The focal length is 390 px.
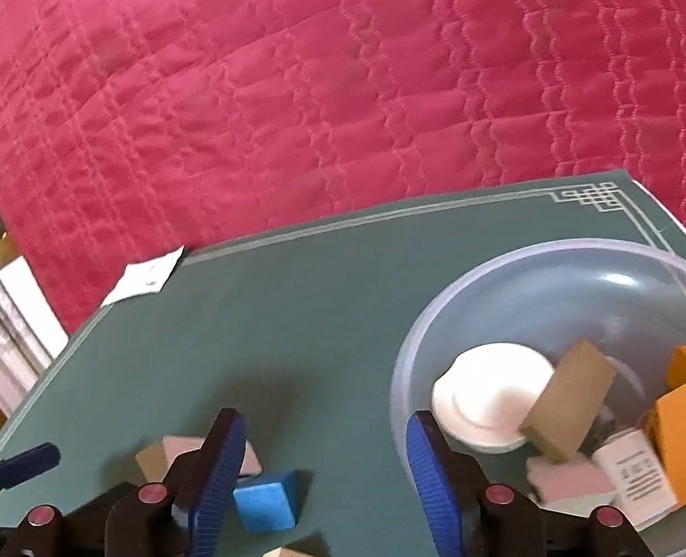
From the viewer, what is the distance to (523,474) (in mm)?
158

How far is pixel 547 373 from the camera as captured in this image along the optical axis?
0.177 metres

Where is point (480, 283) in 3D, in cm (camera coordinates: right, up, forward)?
(9.0, -0.2, 24.6)

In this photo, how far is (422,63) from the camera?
1.319ft

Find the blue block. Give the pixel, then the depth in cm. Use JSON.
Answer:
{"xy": [266, 500], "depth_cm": 17.7}

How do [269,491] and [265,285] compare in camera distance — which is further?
[265,285]

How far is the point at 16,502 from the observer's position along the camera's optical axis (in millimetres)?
228

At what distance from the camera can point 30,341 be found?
5.163ft

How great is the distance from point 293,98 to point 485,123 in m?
0.236

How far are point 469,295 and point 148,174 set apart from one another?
1.724ft

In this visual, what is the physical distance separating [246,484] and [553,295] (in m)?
0.228

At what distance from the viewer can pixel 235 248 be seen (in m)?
0.538

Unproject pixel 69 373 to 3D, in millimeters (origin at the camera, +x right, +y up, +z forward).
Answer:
(-354, -116, 406)

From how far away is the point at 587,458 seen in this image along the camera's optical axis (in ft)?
0.440

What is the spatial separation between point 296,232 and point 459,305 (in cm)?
31.1

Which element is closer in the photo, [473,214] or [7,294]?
[473,214]

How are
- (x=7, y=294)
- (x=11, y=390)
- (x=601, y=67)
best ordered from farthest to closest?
1. (x=11, y=390)
2. (x=7, y=294)
3. (x=601, y=67)

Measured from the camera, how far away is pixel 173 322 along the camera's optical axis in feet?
1.369

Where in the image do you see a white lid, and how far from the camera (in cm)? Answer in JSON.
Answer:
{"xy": [494, 397], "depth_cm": 17.8}

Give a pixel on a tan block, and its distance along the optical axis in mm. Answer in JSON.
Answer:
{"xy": [567, 400], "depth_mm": 156}
